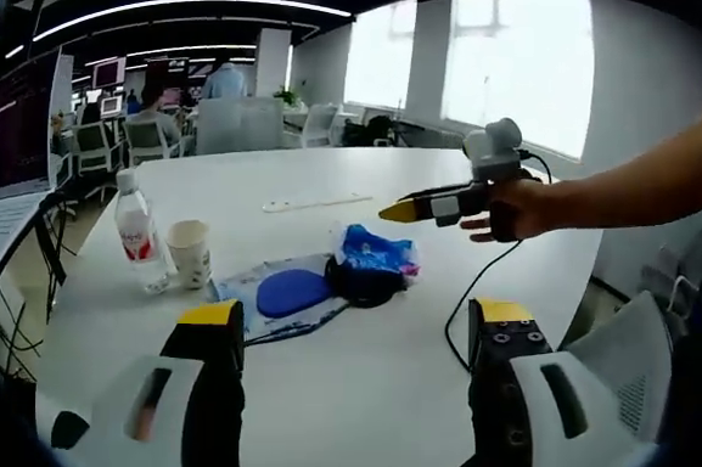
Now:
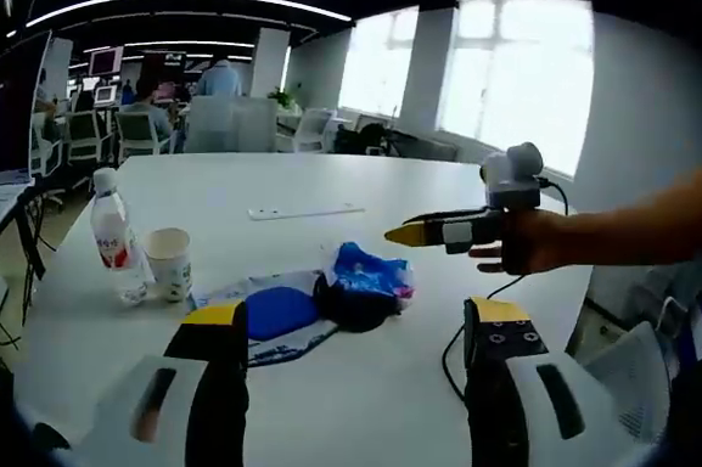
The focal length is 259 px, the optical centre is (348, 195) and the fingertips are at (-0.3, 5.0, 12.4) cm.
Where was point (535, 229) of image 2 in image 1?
[518, 198]
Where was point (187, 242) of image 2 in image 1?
[207, 230]
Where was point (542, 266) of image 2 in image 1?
[528, 233]
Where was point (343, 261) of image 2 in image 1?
[350, 242]
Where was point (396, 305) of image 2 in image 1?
[402, 282]
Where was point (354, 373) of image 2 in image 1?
[364, 345]
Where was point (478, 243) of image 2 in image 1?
[466, 215]
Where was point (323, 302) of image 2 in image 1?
[333, 280]
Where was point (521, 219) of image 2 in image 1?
[503, 190]
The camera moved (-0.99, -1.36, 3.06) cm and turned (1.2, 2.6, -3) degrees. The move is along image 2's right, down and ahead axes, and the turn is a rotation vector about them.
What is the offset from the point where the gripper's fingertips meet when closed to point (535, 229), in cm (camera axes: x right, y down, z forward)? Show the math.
Same point in image 1: (518, 198)
Lens distortion: too large to triangulate
Estimated depth ≈ 22.0 cm
Right of the camera ≈ 19.9 cm
Down from the camera ≈ 3.5 cm
Offset = (right, down, depth) - fingertips = (19.9, 3.5, 22.0) - (-0.3, 5.0, 12.4) = (20.2, -1.5, 9.6) cm
Between the fingers? no
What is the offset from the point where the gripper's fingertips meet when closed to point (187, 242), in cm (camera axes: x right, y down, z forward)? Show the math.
Same point in image 1: (207, 230)
Lens distortion: too large to triangulate
Estimated depth ≈ 27.5 cm
Right of the camera ≈ -20.1 cm
Down from the camera ≈ 5.9 cm
Offset = (right, down, depth) - fingertips = (-20.1, 5.9, 27.5) - (-0.3, 5.0, 12.4) = (-19.8, 0.9, 15.1) cm
Between the fingers? no
